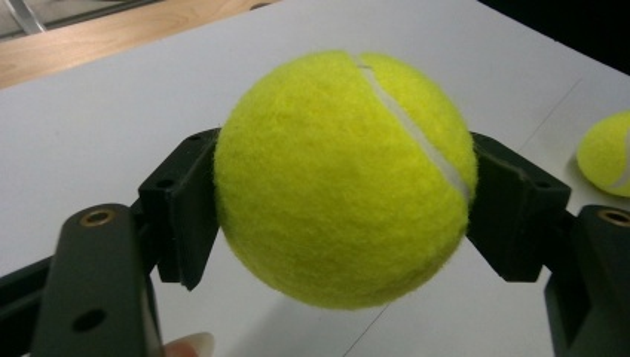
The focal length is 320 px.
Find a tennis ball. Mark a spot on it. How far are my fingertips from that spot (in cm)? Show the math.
Where the fingertips would meet: pixel (329, 164), depth ≈ 10.8 cm
Tennis ball: pixel (346, 164), depth ≈ 5.1 cm
Forward = object depth - fingertip depth = 5.1 - 10.8 = -5.7 cm
Right of the fingertips ≈ 0.0 cm
Down from the fingertips ≈ 0.2 cm
Distance = √(forward² + right² + down²) = √((-5.7)² + 0.0² + 0.2²) = 5.7 cm
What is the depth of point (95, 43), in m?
0.315
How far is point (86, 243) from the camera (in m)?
0.062
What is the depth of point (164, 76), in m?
0.270
